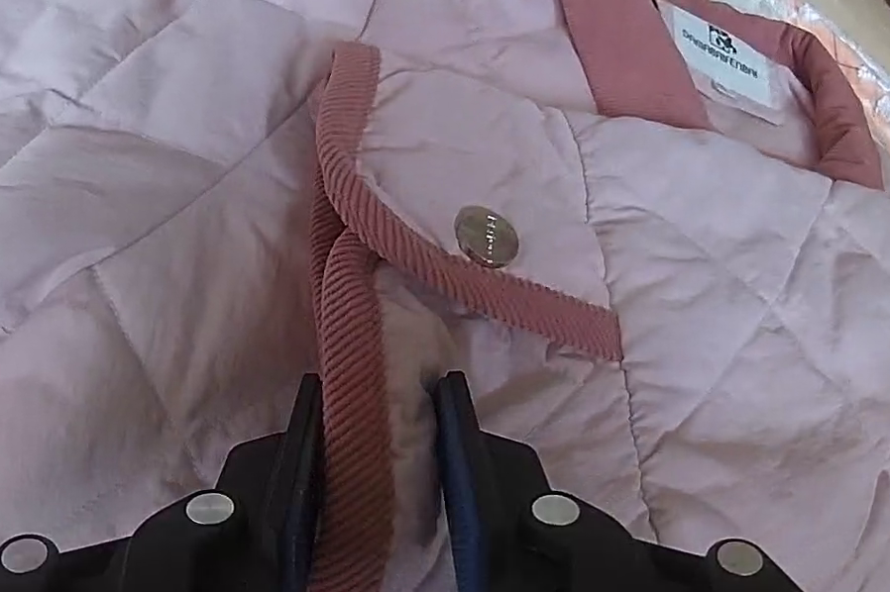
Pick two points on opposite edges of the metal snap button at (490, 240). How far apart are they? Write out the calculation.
Real span ≈ 1.6 cm
Edge pixels: (455, 220), (517, 255)
Span in pixels = √((517 - 455)² + (255 - 220)²) = 71 px
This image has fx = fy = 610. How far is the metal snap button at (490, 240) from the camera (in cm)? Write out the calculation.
Depth = focal length · real span / span in pixels = 610 · 1.6 / 71 = 13.7 cm
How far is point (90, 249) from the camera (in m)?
0.13
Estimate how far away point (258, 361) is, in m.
0.13
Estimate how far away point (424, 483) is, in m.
0.10
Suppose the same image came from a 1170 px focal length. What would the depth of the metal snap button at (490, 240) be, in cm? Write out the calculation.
Depth = focal length · real span / span in pixels = 1170 · 1.6 / 71 = 26.4 cm
